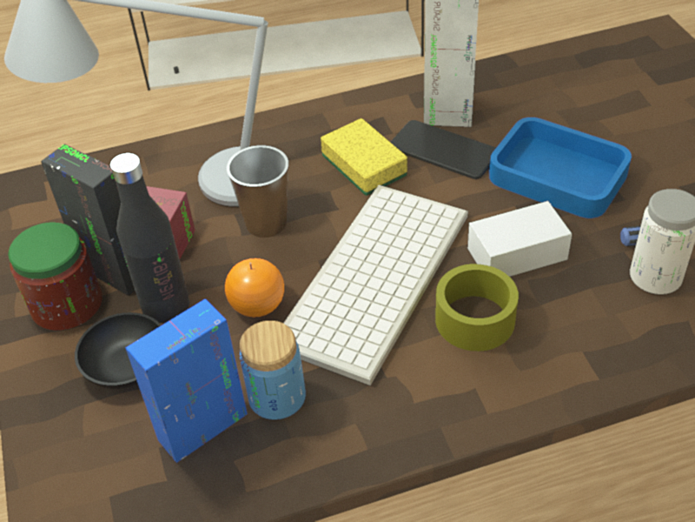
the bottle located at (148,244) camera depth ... 1053 mm
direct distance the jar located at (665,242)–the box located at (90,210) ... 662 mm
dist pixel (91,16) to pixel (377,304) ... 2383 mm
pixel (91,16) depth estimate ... 3164 mm
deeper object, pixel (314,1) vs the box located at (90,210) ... pixel (314,1)
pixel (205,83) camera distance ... 2871 mm
